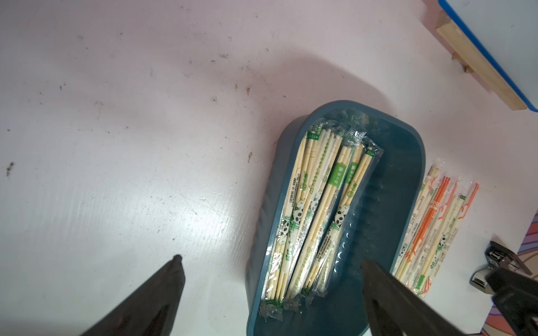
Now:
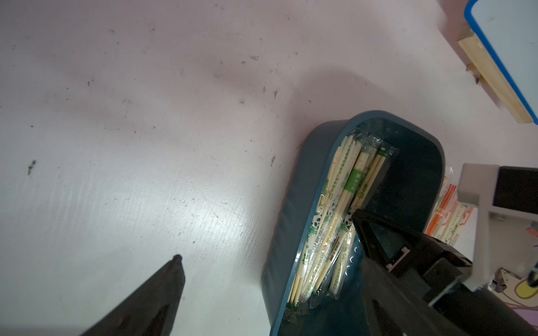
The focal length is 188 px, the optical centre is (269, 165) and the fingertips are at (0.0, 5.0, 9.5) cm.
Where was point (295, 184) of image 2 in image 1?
[271, 178]
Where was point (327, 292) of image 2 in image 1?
[315, 288]
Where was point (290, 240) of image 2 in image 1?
[265, 234]
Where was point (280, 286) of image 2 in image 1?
[255, 281]
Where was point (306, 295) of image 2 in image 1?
[295, 292]
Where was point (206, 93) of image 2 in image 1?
[177, 92]
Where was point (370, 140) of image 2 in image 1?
[351, 134]
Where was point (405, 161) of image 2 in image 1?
[389, 153]
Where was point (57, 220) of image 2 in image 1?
[37, 219]
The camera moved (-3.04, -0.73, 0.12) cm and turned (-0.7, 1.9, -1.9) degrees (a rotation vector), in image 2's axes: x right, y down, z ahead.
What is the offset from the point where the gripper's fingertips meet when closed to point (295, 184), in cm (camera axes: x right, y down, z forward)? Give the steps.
Same point in image 1: (271, 178)
Lens distortion: small
Without the rotation = (271, 178) rotated by (0.7, -1.9, 1.9) degrees = (264, 176)
Disparity in x = 264 - 295 = -31 px
Pixels from centre = 264 - 269 = -5 px
Depth = (focal length * move right - pixels from centre * move ahead) / disparity = (188 * (-3.04) - (-5) * 0.12) / (-31) = (-571.52 - (-0.6)) / (-31) = -570.92 / (-31) = 18.4 cm
Right of the camera ~ 2.6 cm
Down from the camera ~ 1.7 cm
From the fingertips = (right, down, depth) - fingertips = (2.6, 1.7, 18.4) - (0.0, 5.0, 9.5) = (2.6, -3.3, 8.9) cm
Is that point where the fingertips would close? no
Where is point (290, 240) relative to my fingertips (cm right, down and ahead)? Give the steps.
Same point in image 1: (265, 234)
Lens distortion: small
Without the rotation = (265, 234) rotated by (0.7, -1.9, 1.9) degrees = (257, 231)
Disparity in x = 257 - 290 = -33 px
Pixels from centre = 257 - 269 = -12 px
Depth = (focal length * move right - pixels from centre * move ahead) / disparity = (188 * (-3.04) - (-12) * 0.12) / (-33) = (-571.52 - (-1.44)) / (-33) = -570.08 / (-33) = 17.3 cm
Right of the camera ~ 2.0 cm
Down from the camera ~ 6.4 cm
From the fingertips = (right, down, depth) - fingertips = (2.0, 6.4, 17.3) - (0.0, 5.0, 9.5) = (2.0, 1.4, 7.8) cm
Is that point where the fingertips would close? no
